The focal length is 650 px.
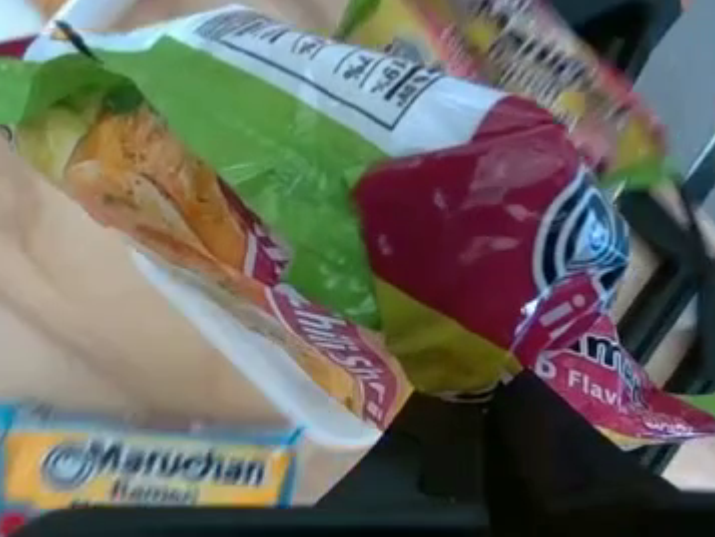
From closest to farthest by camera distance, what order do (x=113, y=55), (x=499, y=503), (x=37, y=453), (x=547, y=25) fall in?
(x=499, y=503) < (x=113, y=55) < (x=547, y=25) < (x=37, y=453)

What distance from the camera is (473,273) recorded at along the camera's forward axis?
82mm

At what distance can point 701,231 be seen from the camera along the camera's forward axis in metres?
0.37

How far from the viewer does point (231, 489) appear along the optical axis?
1.032ft

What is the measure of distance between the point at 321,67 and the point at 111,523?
7.1 centimetres

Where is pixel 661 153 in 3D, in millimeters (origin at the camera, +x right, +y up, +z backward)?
(126, 48, -259)

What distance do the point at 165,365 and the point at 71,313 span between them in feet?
0.17

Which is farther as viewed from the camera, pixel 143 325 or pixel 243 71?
pixel 143 325

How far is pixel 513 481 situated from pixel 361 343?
1.33 inches

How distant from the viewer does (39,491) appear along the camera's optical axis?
0.29 meters

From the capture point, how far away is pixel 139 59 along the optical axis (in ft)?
0.33

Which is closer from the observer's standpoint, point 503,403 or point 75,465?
point 503,403

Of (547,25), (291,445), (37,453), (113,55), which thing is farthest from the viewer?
(291,445)

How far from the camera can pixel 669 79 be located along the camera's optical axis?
1.34 metres

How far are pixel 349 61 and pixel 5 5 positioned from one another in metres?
0.28

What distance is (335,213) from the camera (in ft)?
0.29

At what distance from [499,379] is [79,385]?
0.28m

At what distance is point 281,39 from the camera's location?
0.316 ft

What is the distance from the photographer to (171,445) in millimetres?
311

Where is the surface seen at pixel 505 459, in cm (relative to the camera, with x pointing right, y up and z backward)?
(1.7, -2.2, -7.2)

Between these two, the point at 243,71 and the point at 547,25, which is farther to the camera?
the point at 547,25

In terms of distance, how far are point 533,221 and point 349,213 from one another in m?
0.02

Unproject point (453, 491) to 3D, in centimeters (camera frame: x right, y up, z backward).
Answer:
(0.9, -2.2, -6.3)
